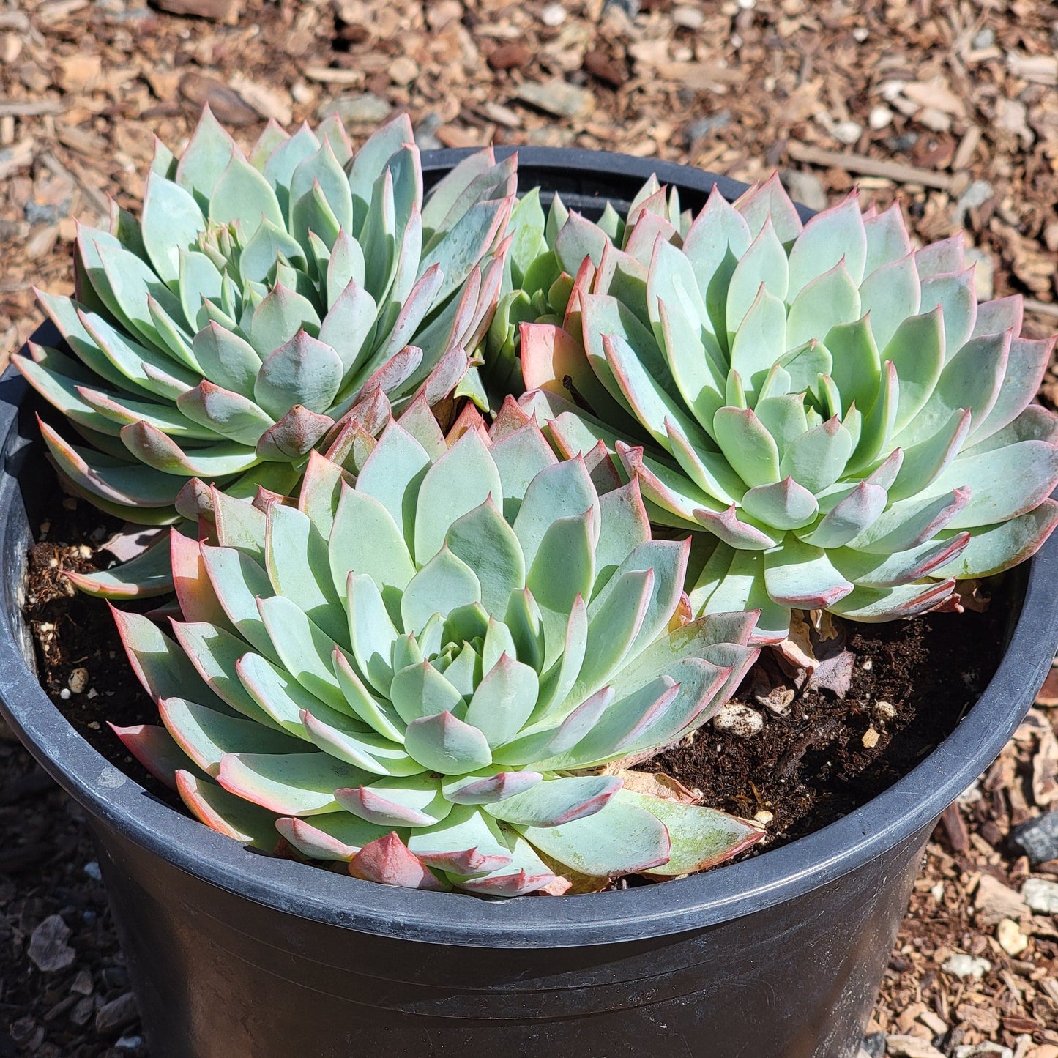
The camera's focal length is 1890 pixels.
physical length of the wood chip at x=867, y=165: 69 mm
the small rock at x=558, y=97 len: 33 mm
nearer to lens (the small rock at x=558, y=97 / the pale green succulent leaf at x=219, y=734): The pale green succulent leaf
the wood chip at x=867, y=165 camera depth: 782 mm
